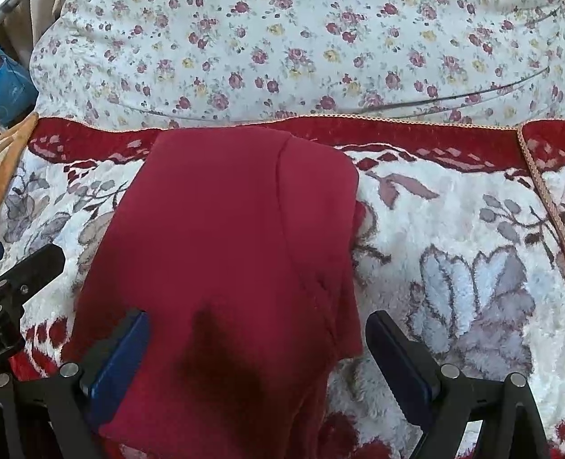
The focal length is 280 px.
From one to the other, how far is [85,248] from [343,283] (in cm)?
28.4

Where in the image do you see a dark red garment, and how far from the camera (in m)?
[228,248], 0.167 m

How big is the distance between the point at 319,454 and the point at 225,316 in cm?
10.8

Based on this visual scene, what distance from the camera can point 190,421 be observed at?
111 mm

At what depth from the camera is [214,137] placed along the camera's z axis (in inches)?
8.95

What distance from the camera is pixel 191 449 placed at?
0.334ft

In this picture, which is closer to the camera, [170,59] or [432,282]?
[432,282]

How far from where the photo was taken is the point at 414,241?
0.713 ft

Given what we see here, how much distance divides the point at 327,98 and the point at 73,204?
42.8cm

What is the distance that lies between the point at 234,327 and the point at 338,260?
6.9cm

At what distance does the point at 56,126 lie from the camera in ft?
1.49

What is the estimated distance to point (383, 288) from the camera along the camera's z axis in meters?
0.19

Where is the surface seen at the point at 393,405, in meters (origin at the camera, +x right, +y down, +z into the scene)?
(0.072, 0.109, 0.137)

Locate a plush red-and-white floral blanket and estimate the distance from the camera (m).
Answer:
(466, 239), 0.216 m

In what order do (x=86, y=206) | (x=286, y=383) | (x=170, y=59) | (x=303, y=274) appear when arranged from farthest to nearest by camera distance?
(x=170, y=59)
(x=86, y=206)
(x=303, y=274)
(x=286, y=383)

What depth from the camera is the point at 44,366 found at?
177 millimetres

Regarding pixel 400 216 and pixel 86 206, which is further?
pixel 86 206

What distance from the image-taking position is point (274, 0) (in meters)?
0.35

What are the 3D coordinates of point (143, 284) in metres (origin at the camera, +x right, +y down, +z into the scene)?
(-0.090, 0.036, 0.162)
